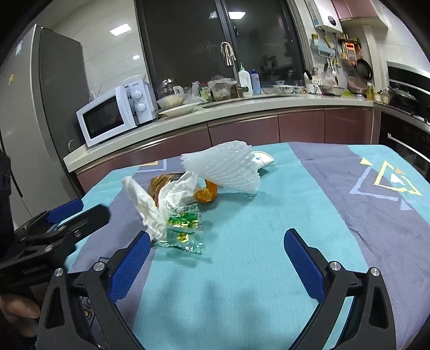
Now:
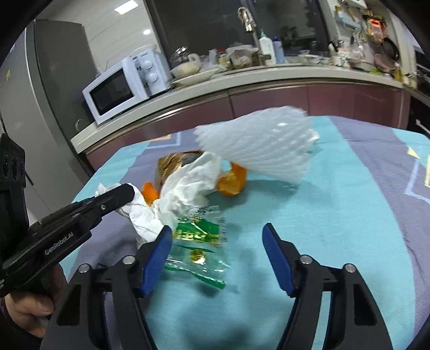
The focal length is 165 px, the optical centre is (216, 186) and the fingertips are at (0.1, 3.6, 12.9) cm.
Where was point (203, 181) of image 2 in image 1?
[186, 190]
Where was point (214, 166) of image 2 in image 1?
[193, 180]
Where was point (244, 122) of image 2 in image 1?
[211, 152]
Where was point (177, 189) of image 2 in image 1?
[168, 196]
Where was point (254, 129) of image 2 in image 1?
[217, 156]
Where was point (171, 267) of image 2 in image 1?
[164, 245]
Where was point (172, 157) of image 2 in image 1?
[162, 177]
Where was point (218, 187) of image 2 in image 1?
[196, 195]
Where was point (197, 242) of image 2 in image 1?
[183, 228]
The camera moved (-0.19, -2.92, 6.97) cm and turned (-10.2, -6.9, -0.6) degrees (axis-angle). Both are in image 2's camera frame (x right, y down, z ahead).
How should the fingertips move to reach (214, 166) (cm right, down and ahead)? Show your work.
Match in image 1: (193, 180)
Lens distortion: small
Corrected for the turn = (193, 180) rotated by (10.2, 6.9, 0.6) degrees = (213, 150)
Parallax in y = 150 - 166 = -16 px
Pixels from centre = 150 - 186 = -36 px
Depth = (focal length * move down - pixels from centre * move ahead) / parallax = (165 * (-2.92) - (-36) * 6.97) / (-16) = (-481.8 - (-250.92)) / (-16) = -230.88 / (-16) = 14.4 cm
Right of the camera = (x - centre x) * depth / focal length = (214 - 216) * 14.4 / 165 = -0.2 cm
Down from the camera = (y - centre y) * depth / focal length = (166 - 186) * 14.4 / 165 = -1.7 cm
From the fingertips = (right, down, depth) - fingertips = (-0.2, -1.7, 14.4) - (0.1, 3.6, 12.9) = (-0.3, -5.3, 1.5) cm
Would closing now pinch that exact spot? no
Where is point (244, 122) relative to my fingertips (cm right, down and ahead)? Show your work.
Match in image 1: (211, 152)
Lens distortion: too large to triangulate
Estimated depth ~ 12.2 cm
Right of the camera ~ 2.3 cm
Down from the camera ~ -5.0 cm
From the fingertips = (right, down, depth) - fingertips = (2.3, -5.0, 12.2) - (0.1, 3.6, 12.9) = (2.2, -8.6, -0.7) cm
Would closing now pinch that exact spot? no
